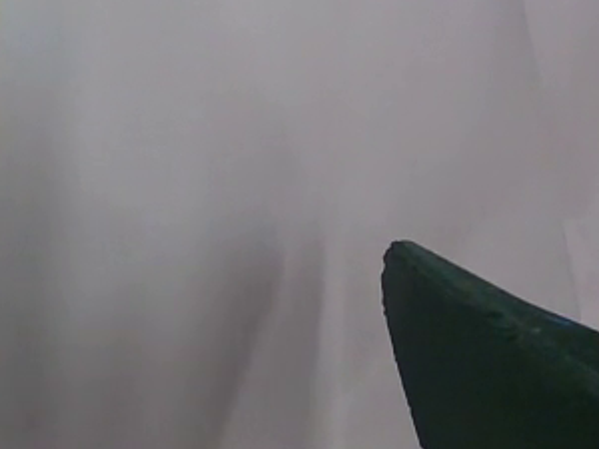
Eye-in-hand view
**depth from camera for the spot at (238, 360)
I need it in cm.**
18.2

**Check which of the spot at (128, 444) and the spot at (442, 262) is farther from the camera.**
spot at (128, 444)

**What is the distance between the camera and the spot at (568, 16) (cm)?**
32.5

